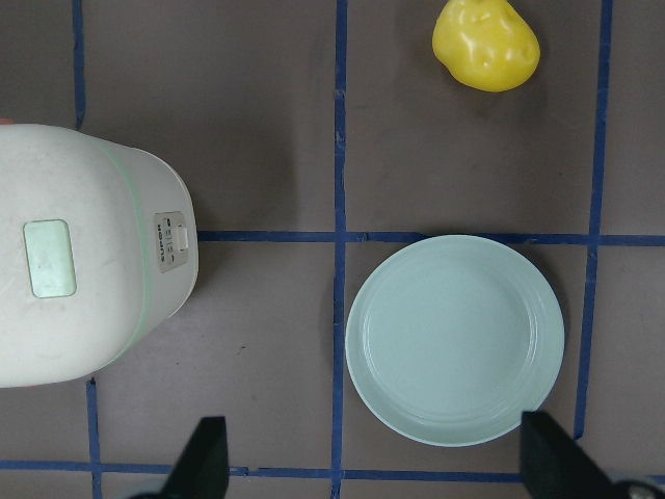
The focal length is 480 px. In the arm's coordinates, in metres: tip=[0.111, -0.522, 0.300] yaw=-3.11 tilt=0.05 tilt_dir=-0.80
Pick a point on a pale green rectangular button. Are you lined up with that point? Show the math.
Pale green rectangular button: pixel (47, 238)
Spot straight below the gripper: (360, 296)
Gap right in the picture ≈ -0.182 m
Gap up in the picture ≈ 0.062 m
Picture right, in the arm's axes = (cos(yaw), sin(yaw)) = (cos(-3.11), sin(-3.11)) = (-1.000, -0.032)
Picture up, in the arm's axes = (-sin(yaw), cos(yaw)) = (0.032, -1.000)
Move = gap right · picture right + gap up · picture up = -0.182 · (-1.000, -0.032) + 0.062 · (0.032, -1.000) = (0.184, -0.056) m
Target = tip + move = (0.111, -0.522) + (0.184, -0.056) = (0.295, -0.578) m
Distance to move = √(0.184² + (-0.056)²) = 0.192 m
Lined up (within 0.02 m)? 0.192 ≥ 0.02, so no
